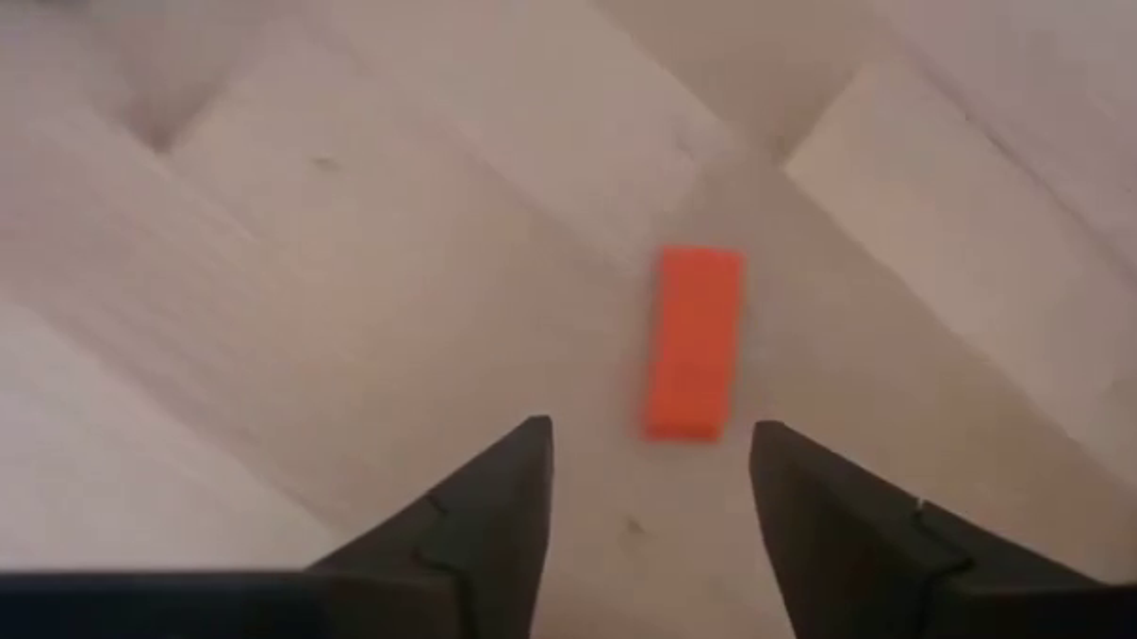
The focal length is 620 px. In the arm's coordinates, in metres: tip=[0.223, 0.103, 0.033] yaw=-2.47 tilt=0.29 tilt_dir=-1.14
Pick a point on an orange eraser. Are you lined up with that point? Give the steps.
Orange eraser: at (692, 344)
Where the gripper would land: (629, 398)
Offset right in the picture ≈ 0.016 m
Offset up in the picture ≈ 0.014 m
Picture right, in the arm's axes = (cos(yaw), sin(yaw)) = (cos(-2.47), sin(-2.47)) = (-0.783, -0.622)
Picture up, in the arm's axes = (-sin(yaw), cos(yaw)) = (0.622, -0.783)
Move = offset right × picture right + offset up × picture up = 0.016 × (-0.783, -0.622) + 0.014 × (0.622, -0.783) = (-0.004, -0.021) m
New position = tip + move = (0.223, 0.103) + (-0.004, -0.021) = (0.219, 0.082) m
Length of the move = √((-0.004)² + (-0.021)²) = 0.021 m
Lined up (within 0.02 m)? 0.021 ≥ 0.02, so no
